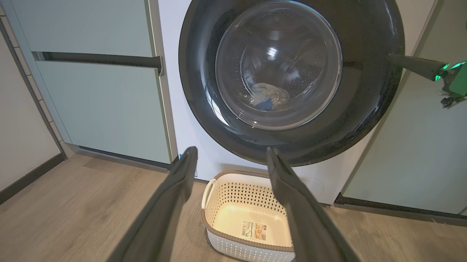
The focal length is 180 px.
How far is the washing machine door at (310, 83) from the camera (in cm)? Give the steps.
Actual span ≈ 49.0 cm
Edges: (181, 83), (398, 83)
Span in the image = 398 − 181 = 217 px
Distance = focal length × actual span / span in the image = 180 × 49.0 / 217 = 40.6 cm
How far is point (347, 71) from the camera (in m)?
0.39
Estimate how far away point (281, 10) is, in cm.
38.8
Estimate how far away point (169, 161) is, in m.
0.70
